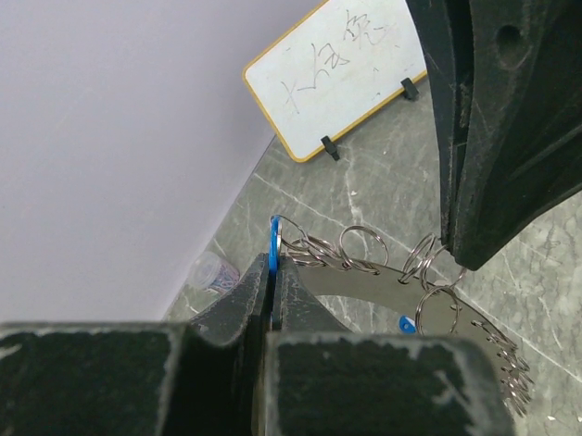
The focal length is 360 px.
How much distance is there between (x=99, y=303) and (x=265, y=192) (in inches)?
13.07

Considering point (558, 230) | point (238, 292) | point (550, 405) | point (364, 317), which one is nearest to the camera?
point (238, 292)

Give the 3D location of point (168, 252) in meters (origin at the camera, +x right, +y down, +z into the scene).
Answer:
(-0.222, 0.062, 0.655)

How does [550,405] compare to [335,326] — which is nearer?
[335,326]

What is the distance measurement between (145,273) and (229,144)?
0.28 m

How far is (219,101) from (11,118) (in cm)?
32.1

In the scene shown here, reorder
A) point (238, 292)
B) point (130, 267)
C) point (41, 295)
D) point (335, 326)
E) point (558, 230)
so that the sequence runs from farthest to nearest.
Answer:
point (130, 267)
point (41, 295)
point (558, 230)
point (238, 292)
point (335, 326)

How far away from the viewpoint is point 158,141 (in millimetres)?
610

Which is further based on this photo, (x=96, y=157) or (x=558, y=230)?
(x=96, y=157)

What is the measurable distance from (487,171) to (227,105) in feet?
2.10

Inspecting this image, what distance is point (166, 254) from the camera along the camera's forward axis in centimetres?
65.2

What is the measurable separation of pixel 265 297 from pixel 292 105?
1.809ft

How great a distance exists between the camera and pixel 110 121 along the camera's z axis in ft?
1.82

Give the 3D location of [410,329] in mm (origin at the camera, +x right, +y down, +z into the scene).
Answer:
(124, 115, 374)

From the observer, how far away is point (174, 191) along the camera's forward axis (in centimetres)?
64.5

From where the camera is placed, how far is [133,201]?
0.60m

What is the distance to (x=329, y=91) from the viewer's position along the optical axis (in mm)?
590

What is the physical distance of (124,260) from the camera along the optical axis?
603 mm

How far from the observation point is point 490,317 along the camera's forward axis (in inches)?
13.22

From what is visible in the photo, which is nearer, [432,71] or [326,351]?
[326,351]

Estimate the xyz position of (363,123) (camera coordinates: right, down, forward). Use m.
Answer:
(0.120, -0.156, 0.600)

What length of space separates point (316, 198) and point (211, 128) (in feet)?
0.83

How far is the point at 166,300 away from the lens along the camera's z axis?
26.14 inches
